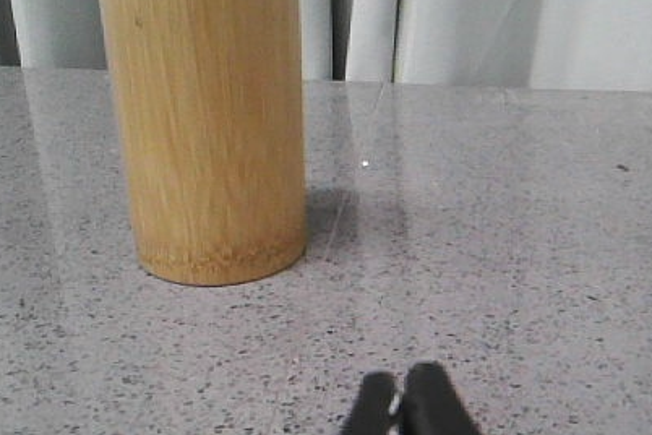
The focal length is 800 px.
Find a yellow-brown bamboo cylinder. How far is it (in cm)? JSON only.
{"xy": [200, 33], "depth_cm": 30.1}
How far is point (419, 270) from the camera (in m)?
0.370
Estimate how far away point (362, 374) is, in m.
0.293
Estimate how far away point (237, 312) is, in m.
0.329
